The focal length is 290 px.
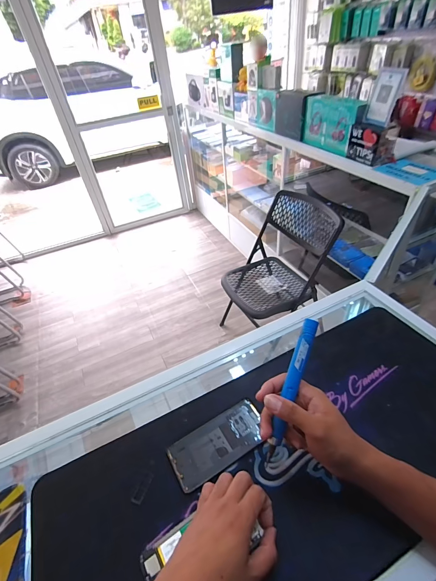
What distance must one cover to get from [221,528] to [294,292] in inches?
56.13

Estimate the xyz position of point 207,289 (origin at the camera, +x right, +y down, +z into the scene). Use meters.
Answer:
(-0.075, -0.010, 2.221)

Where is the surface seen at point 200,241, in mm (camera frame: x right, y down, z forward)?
(-155, -445, 2660)

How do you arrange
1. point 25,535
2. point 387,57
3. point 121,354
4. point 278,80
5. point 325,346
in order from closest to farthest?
point 25,535
point 325,346
point 278,80
point 121,354
point 387,57

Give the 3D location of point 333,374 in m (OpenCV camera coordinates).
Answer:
(0.199, 0.146, 0.509)

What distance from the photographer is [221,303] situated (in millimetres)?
2080

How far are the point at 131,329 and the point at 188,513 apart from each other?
1704mm

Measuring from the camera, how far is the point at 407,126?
7.297 feet

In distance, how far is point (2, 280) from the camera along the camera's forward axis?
2205 millimetres

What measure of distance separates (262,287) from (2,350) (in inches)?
66.62

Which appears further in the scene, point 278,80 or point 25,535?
point 278,80

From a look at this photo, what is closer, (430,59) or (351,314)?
(351,314)

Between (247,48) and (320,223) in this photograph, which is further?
(247,48)

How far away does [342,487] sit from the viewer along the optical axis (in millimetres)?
389

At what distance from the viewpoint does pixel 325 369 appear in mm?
517

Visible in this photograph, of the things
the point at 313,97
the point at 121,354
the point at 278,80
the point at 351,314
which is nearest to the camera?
the point at 351,314

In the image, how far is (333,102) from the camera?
49.87 inches

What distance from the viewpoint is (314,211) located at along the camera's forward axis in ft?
4.882

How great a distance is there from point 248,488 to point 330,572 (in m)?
0.119

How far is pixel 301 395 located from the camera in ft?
1.222

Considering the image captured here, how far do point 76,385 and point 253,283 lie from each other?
1.178 m

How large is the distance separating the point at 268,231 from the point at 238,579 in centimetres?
191.3

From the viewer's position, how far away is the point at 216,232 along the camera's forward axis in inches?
109.95
